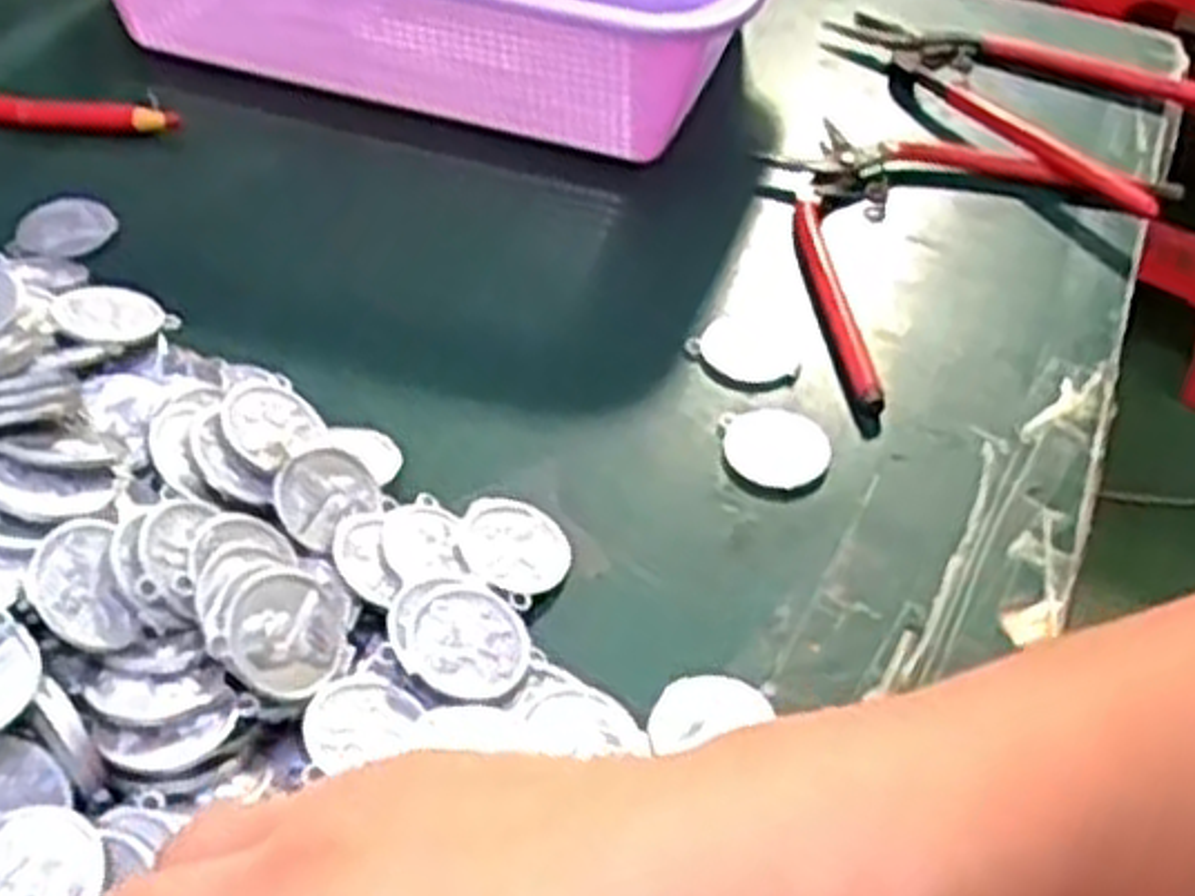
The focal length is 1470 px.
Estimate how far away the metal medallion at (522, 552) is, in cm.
37.9
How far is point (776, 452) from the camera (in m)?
0.420
